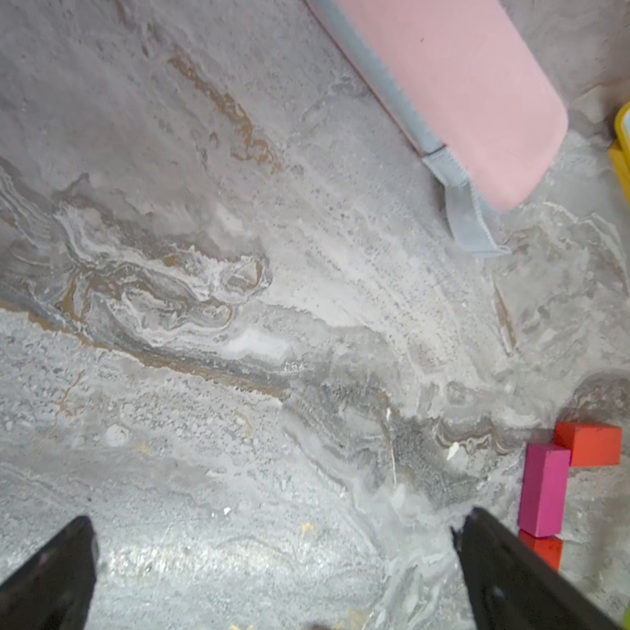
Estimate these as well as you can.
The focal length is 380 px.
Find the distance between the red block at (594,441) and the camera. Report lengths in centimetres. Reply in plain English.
The camera is 29 cm from the red block at (594,441).
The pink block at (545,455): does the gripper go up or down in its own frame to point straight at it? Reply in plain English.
For pointing at the pink block at (545,455), the required vertical shift in the end effector's frame is down.
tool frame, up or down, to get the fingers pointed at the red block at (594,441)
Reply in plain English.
To aim directly at the red block at (594,441), the end effector must shift, in its own frame, down.
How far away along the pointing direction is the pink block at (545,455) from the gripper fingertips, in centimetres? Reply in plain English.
14 cm from the fingertips.
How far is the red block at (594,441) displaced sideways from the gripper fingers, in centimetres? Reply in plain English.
24 cm to the right or so.
